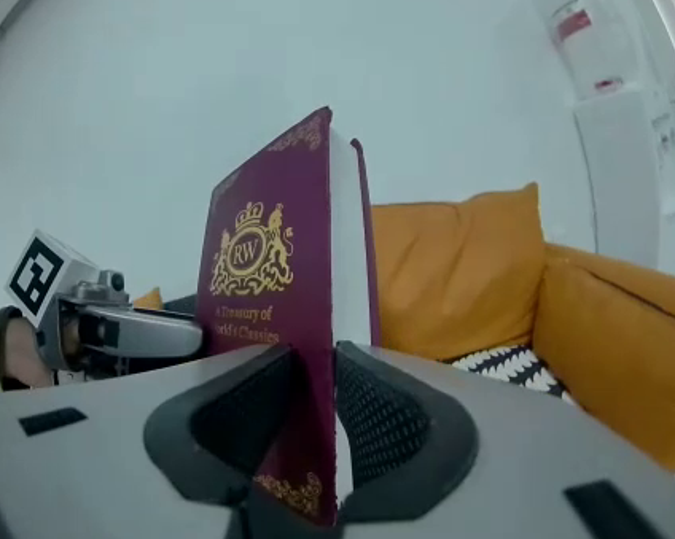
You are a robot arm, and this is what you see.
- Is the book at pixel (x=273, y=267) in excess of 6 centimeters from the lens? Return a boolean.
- True
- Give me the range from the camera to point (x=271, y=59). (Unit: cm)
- 51.7 centimeters.
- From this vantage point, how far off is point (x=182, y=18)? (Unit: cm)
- 43.5 centimeters.
